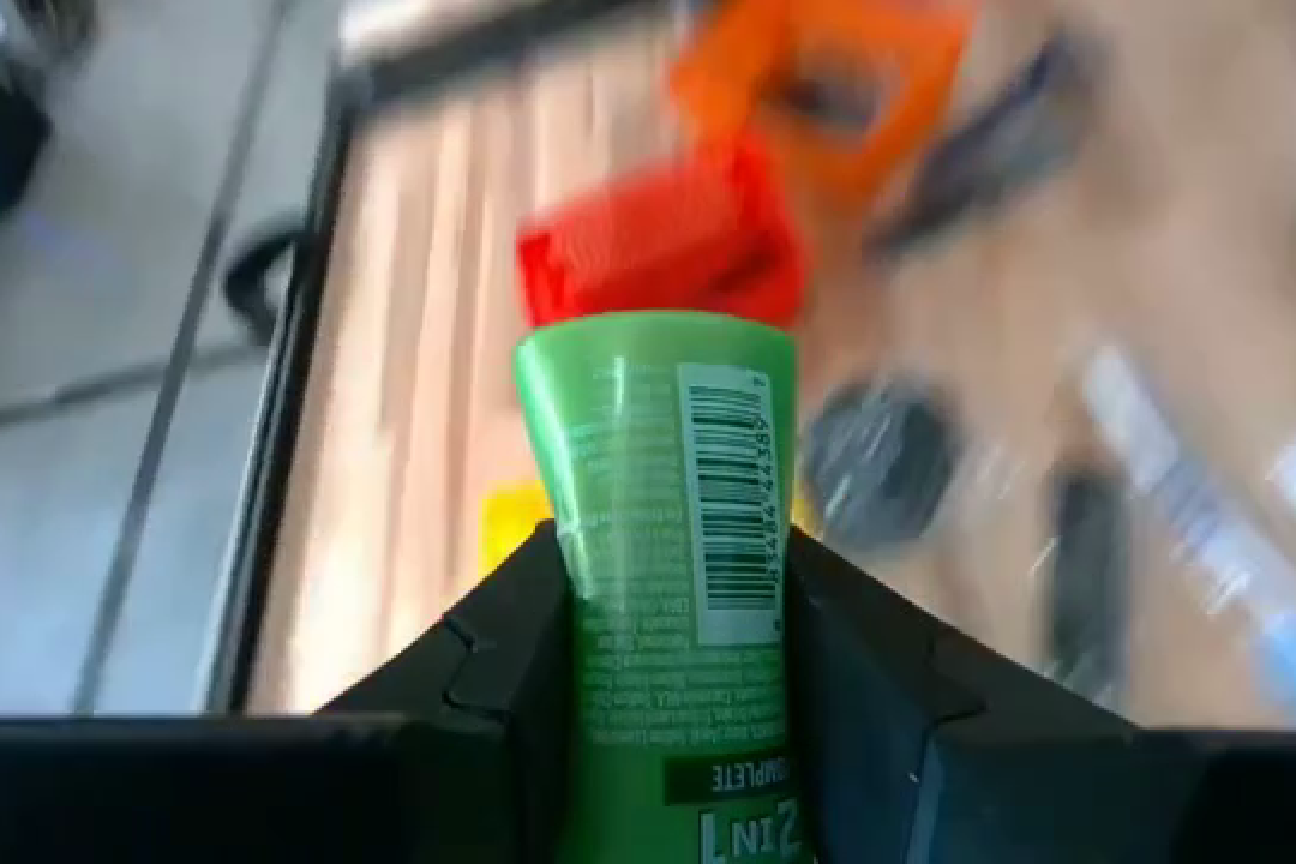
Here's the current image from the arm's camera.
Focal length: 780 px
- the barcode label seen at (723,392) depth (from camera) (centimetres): 9.0
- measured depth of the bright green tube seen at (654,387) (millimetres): 89
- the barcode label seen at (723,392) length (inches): 1.2
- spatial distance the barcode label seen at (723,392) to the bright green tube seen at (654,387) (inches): 0.3
